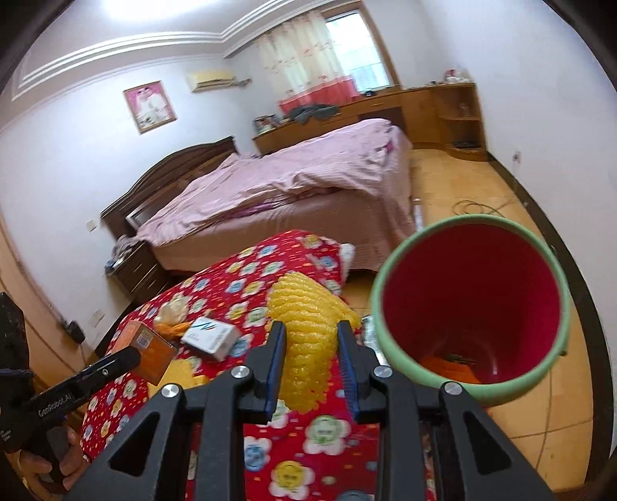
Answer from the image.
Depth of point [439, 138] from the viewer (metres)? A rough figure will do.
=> 2.2 metres
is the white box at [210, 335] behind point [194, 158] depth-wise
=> Nope
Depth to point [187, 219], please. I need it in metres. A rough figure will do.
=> 1.5 metres
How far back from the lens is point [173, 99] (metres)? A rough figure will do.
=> 2.0 metres
